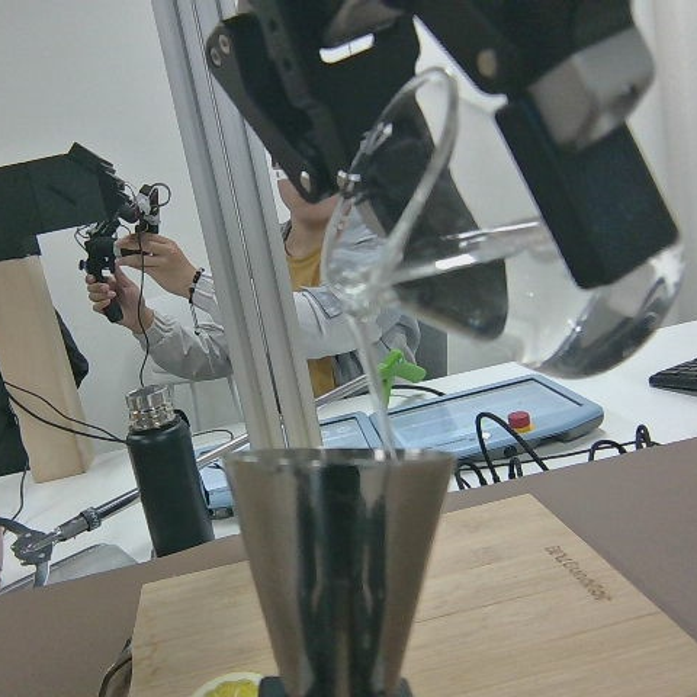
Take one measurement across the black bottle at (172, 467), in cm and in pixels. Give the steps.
Real size: about 6.6 cm
Edge pixels: (136, 476), (195, 462)
Apparent size = sqrt((195 - 136)^2 + (476 - 462)^2) = 61 px
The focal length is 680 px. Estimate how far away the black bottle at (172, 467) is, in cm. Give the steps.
Distance from the camera = focal length * real size / apparent size = 680 * 6.6 / 61 = 73.6 cm
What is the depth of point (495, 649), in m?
0.39
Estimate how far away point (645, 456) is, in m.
0.62
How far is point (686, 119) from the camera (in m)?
2.10
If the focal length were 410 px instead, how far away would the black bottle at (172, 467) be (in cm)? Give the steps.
Distance from the camera = focal length * real size / apparent size = 410 * 6.6 / 61 = 44.4 cm
